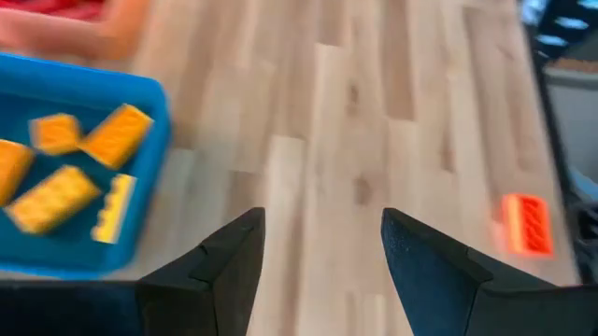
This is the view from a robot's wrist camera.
The gripper must shift which way to line up with the orange block at pixel column 110, row 144, left or right? -> left
Distance between end-effector fingertips and the orange-red studded plastic brick at pixel column 524, row 206? -> 33.7 cm
Please tell me the depth of the orange block at pixel column 110, row 144 as seen from the camera. -> 30.7 cm
